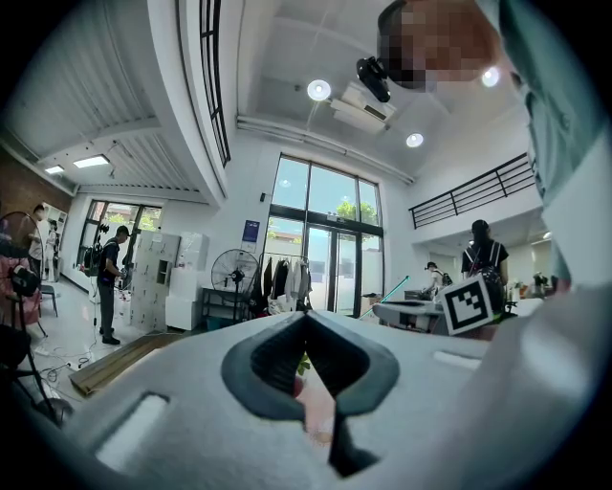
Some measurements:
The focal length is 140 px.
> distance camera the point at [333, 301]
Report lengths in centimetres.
About 341 centimetres.
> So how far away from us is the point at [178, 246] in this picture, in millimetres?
About 2056 millimetres.
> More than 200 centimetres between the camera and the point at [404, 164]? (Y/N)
Y.
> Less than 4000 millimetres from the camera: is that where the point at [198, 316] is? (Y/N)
Y.
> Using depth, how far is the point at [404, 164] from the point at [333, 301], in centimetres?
About 575 centimetres.
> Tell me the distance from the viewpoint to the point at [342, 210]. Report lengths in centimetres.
About 403 centimetres.
